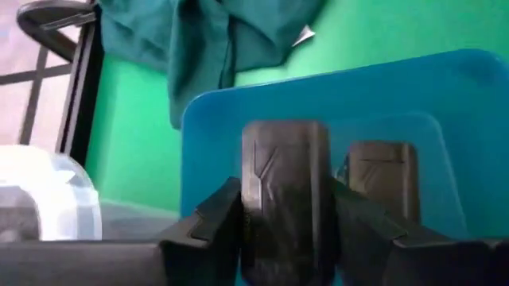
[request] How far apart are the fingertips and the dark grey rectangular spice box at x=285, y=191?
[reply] 2.3 centimetres
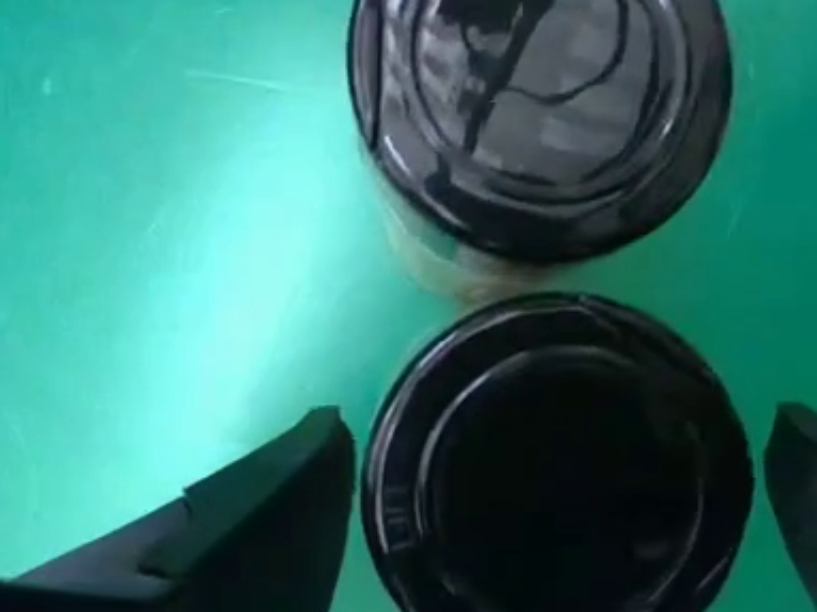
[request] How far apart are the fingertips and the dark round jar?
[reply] 3.5 centimetres
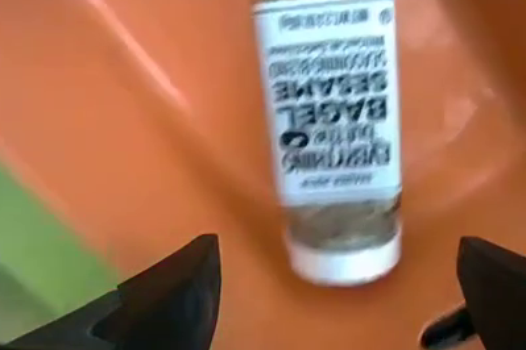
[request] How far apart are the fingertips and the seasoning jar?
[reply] 4.4 centimetres
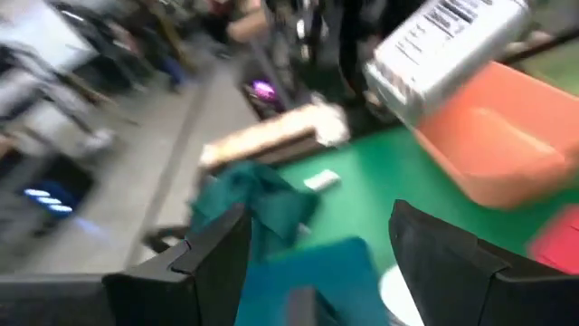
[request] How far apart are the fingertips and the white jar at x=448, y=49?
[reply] 11.8 centimetres
